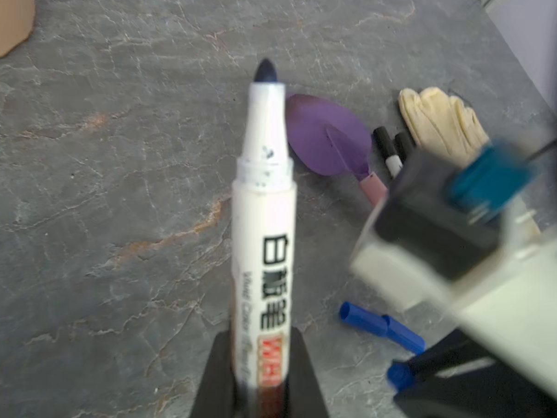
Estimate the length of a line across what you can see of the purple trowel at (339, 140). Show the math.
Actual size: about 6.7 cm
Edges: (320, 174), (354, 114)
Apparent size = sqrt((354 - 320)^2 + (174 - 114)^2) = 69 px
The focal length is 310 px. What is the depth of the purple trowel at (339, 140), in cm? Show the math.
Distance = focal length * actual size / apparent size = 310 * 6.7 / 69 = 30.1 cm
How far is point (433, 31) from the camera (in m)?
0.50
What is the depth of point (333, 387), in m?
0.21
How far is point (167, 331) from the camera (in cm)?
19.6
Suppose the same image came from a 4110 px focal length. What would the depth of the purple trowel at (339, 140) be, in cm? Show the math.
Distance = focal length * actual size / apparent size = 4110 * 6.7 / 69 = 399.1 cm
